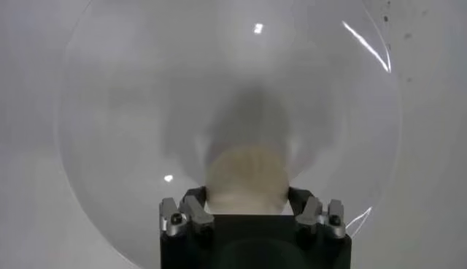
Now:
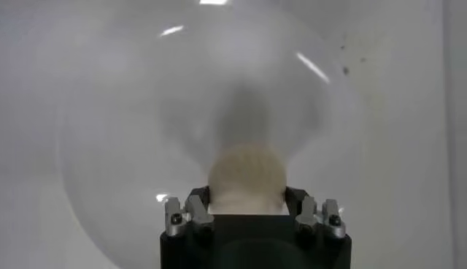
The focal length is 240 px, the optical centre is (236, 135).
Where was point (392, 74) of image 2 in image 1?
[440, 54]
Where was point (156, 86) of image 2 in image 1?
[170, 53]
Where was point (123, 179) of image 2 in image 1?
[130, 156]
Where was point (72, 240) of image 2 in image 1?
[72, 220]
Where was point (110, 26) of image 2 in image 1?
out of view
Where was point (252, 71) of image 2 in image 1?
[280, 41]
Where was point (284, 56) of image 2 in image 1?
[318, 26]
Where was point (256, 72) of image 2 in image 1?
[285, 42]
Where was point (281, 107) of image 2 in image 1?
[310, 86]
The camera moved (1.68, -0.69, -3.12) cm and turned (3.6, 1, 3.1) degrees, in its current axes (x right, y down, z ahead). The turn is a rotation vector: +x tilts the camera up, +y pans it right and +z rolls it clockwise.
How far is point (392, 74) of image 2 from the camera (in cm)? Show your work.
Match in image 1: (440, 54)
Lens distortion: small
With the camera's turn undone = (440, 54) rotated by (-3.6, -1, -3.1) degrees = (425, 61)
Parallax in x = 425 - 392 = 33 px
Pixels from centre = 425 - 236 = 189 px
Depth = (focal length * move right - pixels from centre * move ahead) / parallax = (240 * 1.68 - 189 * (-3.12)) / 33 = (403.2 - (-589.68)) / 33 = 992.88 / 33 = 30.1 cm
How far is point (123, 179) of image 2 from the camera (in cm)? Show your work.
Match in image 1: (130, 156)
Lens distortion: small
With the camera's turn undone = (130, 156) rotated by (-3.6, -1, -3.1) degrees = (126, 177)
Parallax in x = 126 - 123 = 3 px, too small to triangulate
Estimated depth: about 25.2 cm
